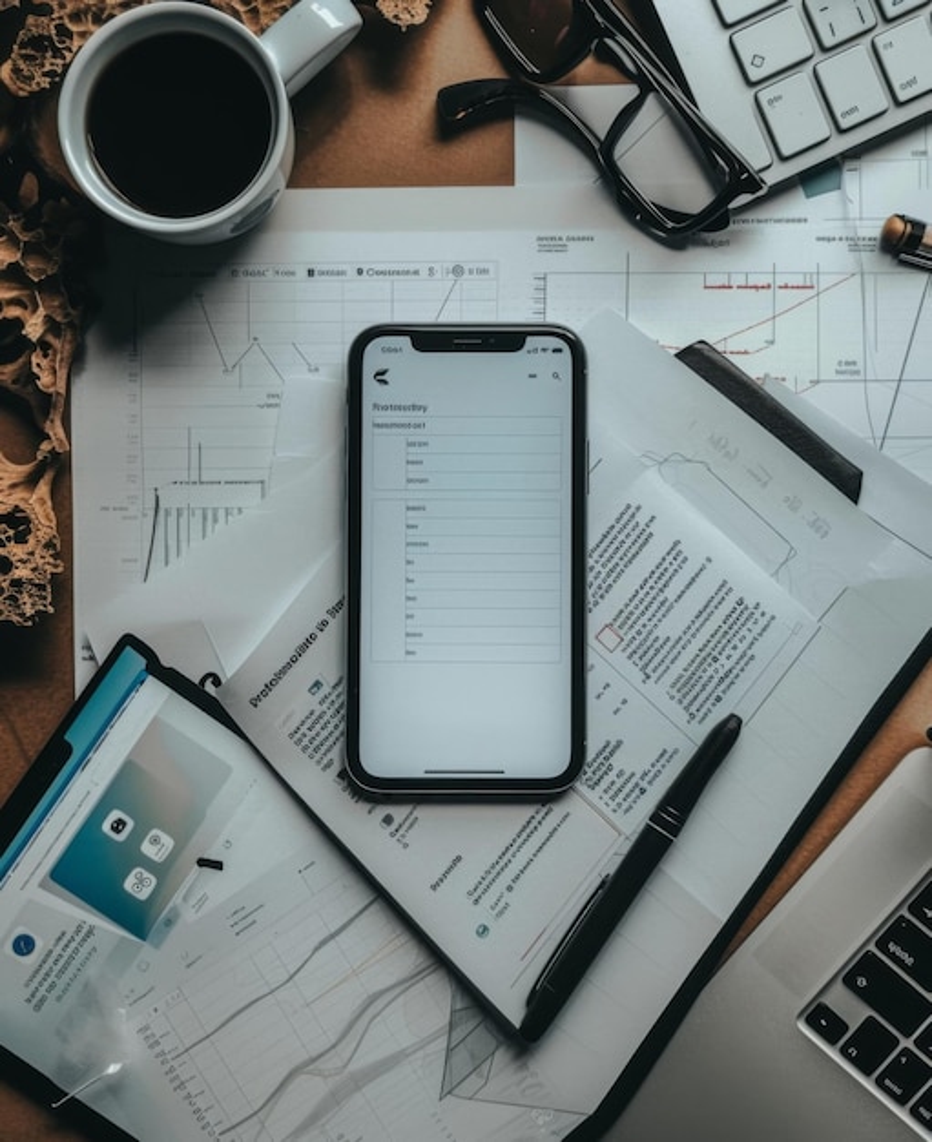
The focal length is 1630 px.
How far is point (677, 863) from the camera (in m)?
0.505
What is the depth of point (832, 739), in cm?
50.2
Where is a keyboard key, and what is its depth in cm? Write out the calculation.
Pixel: (794, 115)
Endpoints: (781, 81), (805, 150)
Size in the image = sqrt((805 - 781)^2 + (150 - 81)^2) = 73 px
True size ≈ 2.2 cm
Depth = focal length * true size / size in the image = 1630 * 2.2 / 73 = 49.1 cm
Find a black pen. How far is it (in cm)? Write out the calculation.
Pixel: (624, 882)
Endpoints: (522, 1035), (737, 717)
Size in the image = sqrt((737 - 522)^2 + (1035 - 717)^2) = 384 px
True size ≈ 11.7 cm
Depth = focal length * true size / size in the image = 1630 * 11.7 / 384 = 49.7 cm
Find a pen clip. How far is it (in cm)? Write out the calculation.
Pixel: (569, 936)
Endpoints: (529, 1002), (608, 872)
Size in the image = sqrt((608 - 529)^2 + (1002 - 872)^2) = 152 px
True size ≈ 4.7 cm
Depth = focal length * true size / size in the image = 1630 * 4.7 / 152 = 50.4 cm
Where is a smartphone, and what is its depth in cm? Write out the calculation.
Pixel: (467, 559)
Endpoints: (464, 792), (467, 329)
Size in the image = sqrt((467 - 464)^2 + (792 - 329)^2) = 463 px
True size ≈ 14.4 cm
Depth = focal length * true size / size in the image = 1630 * 14.4 / 463 = 50.7 cm
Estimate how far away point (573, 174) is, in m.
0.513
